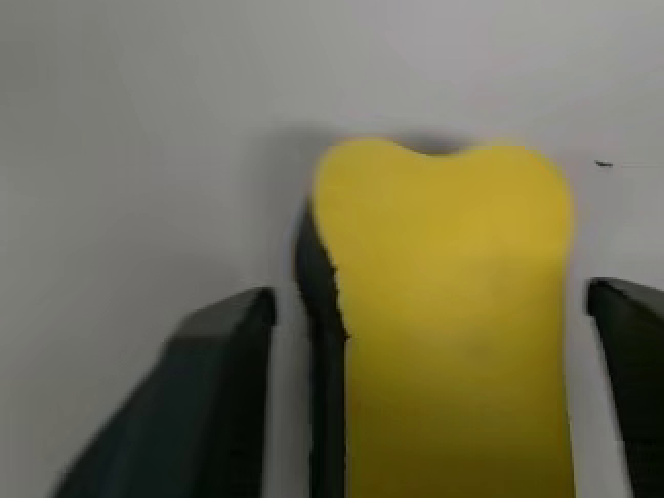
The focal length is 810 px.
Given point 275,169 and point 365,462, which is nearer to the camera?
point 365,462

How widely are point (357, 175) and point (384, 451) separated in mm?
38

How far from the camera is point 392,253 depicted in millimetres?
108

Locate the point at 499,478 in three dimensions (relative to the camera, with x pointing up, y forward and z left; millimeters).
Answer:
(-27, 93, -19)

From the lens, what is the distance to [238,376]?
3.23 inches

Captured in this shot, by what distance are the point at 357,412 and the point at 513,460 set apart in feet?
0.062

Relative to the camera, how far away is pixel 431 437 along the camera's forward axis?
94 mm

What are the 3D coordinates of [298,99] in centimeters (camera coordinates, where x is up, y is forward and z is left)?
(2.5, 13.6, 0.6)

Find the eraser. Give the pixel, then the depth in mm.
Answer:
(455,449), 94 mm

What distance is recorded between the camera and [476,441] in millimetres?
94

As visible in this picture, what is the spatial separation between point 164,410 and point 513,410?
0.146ft

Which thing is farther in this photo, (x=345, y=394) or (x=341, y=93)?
(x=341, y=93)

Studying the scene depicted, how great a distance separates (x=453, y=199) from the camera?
0.111 metres

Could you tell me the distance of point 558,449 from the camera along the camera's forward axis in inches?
3.78

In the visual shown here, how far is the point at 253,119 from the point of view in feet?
0.441

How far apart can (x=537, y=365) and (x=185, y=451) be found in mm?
51

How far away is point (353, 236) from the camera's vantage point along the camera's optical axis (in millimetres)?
108
